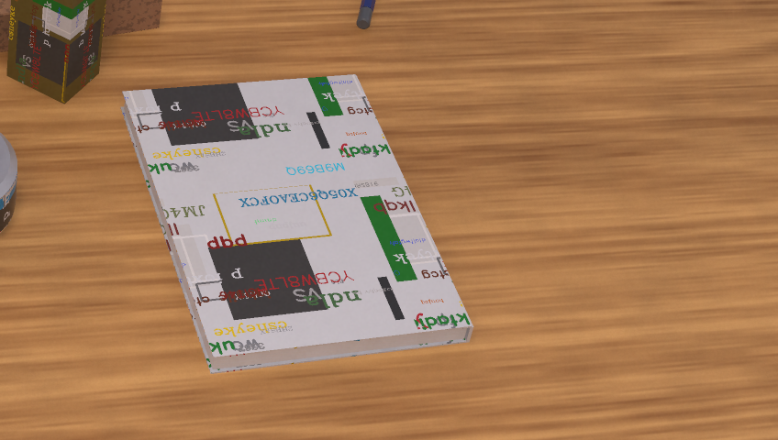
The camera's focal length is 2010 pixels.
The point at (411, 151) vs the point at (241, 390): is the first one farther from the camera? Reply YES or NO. YES
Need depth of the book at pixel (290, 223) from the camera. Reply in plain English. 43.7 inches, roughly.
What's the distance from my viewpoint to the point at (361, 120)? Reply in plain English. 46.6 inches.
